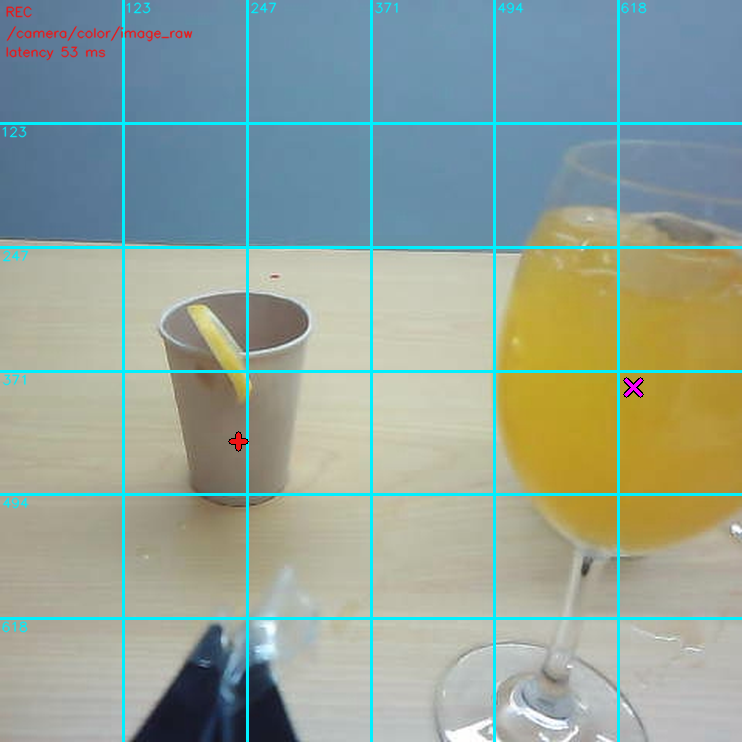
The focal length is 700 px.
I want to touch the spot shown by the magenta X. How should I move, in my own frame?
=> 8.2 cm right, 0.2 cm up, 6.9 cm forward.
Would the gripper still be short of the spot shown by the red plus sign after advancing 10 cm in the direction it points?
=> Yes.
